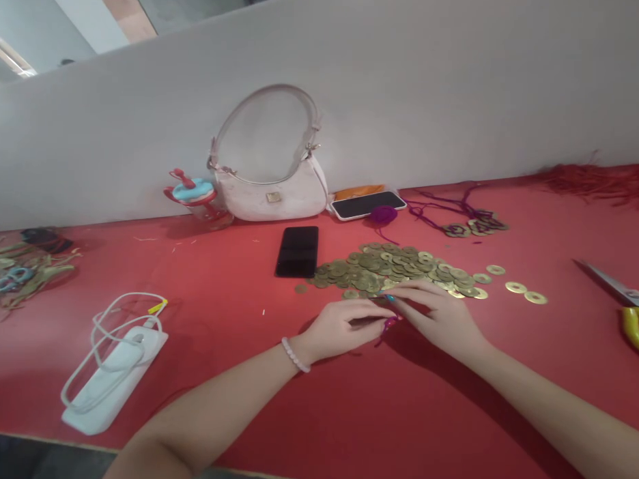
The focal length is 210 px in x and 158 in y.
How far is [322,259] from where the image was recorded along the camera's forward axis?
41.8 cm

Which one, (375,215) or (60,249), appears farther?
(60,249)

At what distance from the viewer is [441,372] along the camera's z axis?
0.286m

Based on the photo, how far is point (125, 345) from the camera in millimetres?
287

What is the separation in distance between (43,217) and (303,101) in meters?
1.031

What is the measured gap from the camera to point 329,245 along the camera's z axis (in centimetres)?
44.3

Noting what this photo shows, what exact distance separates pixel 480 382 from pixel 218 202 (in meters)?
0.563

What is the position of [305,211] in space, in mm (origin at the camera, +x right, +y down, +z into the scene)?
(-33, -83, 482)

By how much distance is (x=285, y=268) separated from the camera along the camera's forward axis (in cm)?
40.9

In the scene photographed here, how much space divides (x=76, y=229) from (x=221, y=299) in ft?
2.384

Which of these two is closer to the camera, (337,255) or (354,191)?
(337,255)

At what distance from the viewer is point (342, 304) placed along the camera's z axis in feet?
0.901

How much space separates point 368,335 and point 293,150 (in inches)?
17.50

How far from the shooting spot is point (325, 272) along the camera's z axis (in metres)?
0.396

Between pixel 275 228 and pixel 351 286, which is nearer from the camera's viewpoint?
pixel 351 286

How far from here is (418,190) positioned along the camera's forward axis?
55.8 centimetres

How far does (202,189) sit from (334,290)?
1.228 ft

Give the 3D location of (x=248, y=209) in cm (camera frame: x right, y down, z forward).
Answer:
(-16.8, -9.5, 48.3)

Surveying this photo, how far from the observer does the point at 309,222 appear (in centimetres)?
50.2

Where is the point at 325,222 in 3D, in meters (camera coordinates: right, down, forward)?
(0.012, -0.051, 0.496)

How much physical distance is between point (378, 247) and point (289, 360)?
29.0 centimetres
